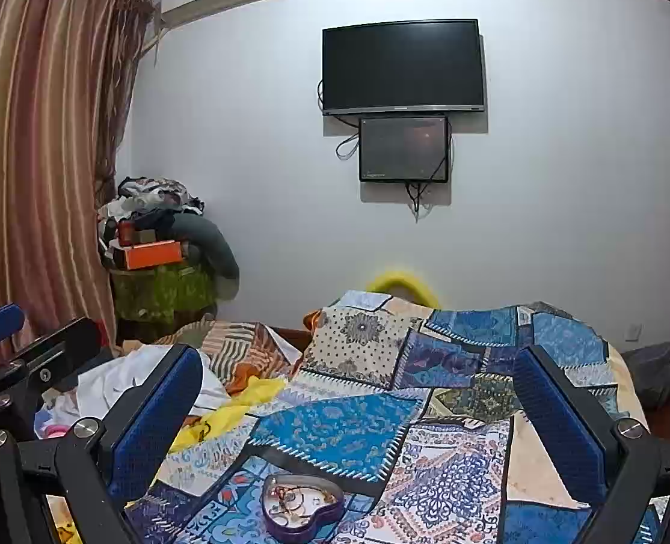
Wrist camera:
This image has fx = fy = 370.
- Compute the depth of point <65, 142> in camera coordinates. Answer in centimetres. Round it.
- Roughly 149 centimetres.
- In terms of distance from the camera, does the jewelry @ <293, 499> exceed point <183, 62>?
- No.
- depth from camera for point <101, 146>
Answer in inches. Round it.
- Roughly 71 inches.
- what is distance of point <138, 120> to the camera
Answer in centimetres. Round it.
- Roughly 203 centimetres.
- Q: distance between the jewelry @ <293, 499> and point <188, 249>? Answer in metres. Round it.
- Roughly 1.56 metres.
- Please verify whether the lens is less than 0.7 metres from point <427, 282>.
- No.
